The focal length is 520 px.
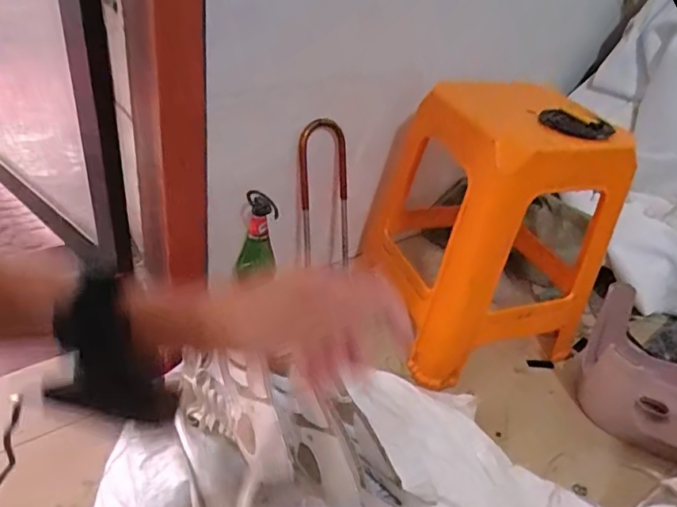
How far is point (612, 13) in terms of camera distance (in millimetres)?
1539

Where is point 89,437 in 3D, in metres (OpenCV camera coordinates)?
(-0.359, 0.266, 0.747)

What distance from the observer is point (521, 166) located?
2.533 feet

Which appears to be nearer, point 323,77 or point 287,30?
point 287,30

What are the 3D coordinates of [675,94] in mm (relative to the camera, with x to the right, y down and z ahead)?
(843, -398, 1308)

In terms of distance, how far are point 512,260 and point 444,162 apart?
31.1cm

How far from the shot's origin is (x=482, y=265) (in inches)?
34.07

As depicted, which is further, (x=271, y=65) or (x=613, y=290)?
(x=613, y=290)

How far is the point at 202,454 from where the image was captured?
64.8cm

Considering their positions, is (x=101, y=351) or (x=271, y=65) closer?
(x=101, y=351)

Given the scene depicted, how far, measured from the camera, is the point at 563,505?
0.784m

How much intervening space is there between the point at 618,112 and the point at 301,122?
34.54 inches

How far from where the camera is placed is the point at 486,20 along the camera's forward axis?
52.12 inches

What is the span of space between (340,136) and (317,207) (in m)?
0.270

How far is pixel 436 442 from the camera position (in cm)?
74.9

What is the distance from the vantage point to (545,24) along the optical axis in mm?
1475

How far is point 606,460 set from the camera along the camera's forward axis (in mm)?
901

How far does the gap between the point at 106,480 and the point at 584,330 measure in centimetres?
91.7

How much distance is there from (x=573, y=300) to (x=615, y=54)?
2.405 ft

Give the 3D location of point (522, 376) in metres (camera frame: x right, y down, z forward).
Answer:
(0.369, 0.247, 1.046)

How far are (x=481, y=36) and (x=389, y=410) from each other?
1.039m

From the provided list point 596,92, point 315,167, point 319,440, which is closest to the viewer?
point 319,440

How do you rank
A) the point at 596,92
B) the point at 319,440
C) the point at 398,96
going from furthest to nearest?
the point at 596,92 → the point at 398,96 → the point at 319,440
